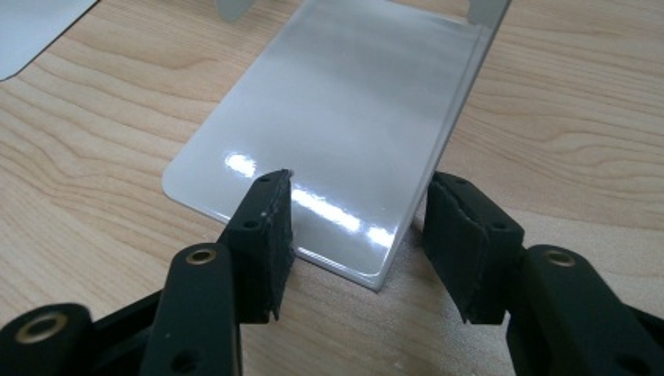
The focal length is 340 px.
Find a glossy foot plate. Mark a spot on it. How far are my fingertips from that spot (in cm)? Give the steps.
Where the fingertips would meet: at (358, 207), depth ~ 11.2 cm
Glossy foot plate: at (337, 112), depth ~ 13.6 cm
Ahead = object depth - fingertip depth = 13.6 - 11.2 = 2.4 cm
Right of the fingertips ~ -0.6 cm
Down from the fingertips ~ -3.7 cm
Distance = sqrt(ahead**2 + right**2 + down**2) = sqrt(2.4**2 + (-0.6)**2 + (-3.7)**2) = 4.5 cm
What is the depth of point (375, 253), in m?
0.107
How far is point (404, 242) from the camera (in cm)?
11.0
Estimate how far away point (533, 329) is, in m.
0.062
